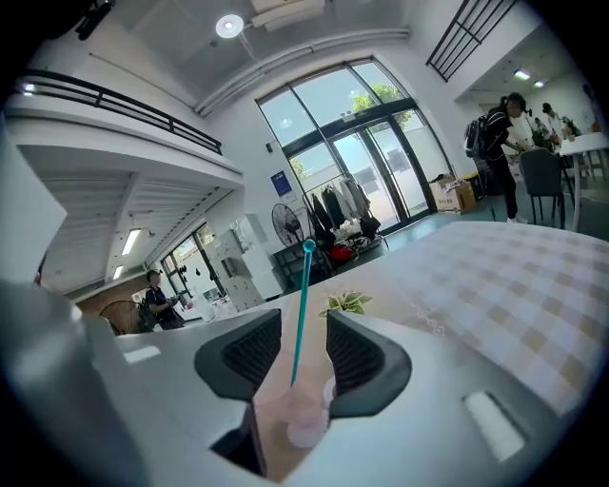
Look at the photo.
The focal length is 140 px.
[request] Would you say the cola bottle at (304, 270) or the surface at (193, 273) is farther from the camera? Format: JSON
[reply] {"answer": null}
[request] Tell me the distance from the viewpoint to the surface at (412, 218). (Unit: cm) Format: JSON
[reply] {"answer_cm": 269}
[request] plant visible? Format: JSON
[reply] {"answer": true}
